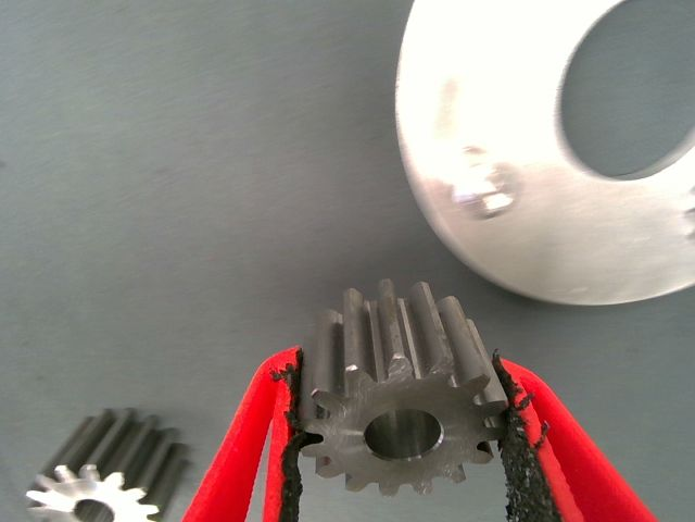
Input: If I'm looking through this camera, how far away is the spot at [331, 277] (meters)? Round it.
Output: Approximately 0.16 m
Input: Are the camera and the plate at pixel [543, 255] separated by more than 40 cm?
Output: No
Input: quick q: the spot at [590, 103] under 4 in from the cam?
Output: No
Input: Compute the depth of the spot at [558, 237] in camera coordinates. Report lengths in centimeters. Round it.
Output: Approximately 14 cm
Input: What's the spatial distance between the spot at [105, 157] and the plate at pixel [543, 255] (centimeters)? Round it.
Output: Approximately 15 cm
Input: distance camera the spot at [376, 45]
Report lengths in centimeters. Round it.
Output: Approximately 12 cm
